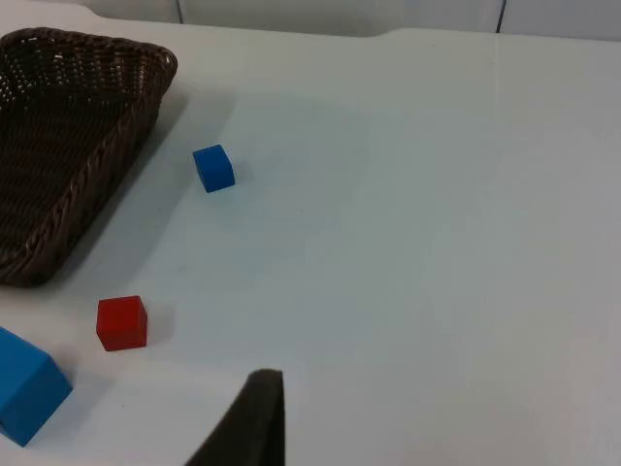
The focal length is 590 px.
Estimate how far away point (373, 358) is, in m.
0.433
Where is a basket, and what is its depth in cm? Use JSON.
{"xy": [88, 165], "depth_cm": 48.9}
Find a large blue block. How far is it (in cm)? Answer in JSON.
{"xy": [28, 386], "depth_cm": 37.8}
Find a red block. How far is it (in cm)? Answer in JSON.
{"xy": [123, 322], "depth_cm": 42.5}
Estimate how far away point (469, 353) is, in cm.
43.4
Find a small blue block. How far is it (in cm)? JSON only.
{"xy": [213, 168], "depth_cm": 53.2}
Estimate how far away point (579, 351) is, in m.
0.433
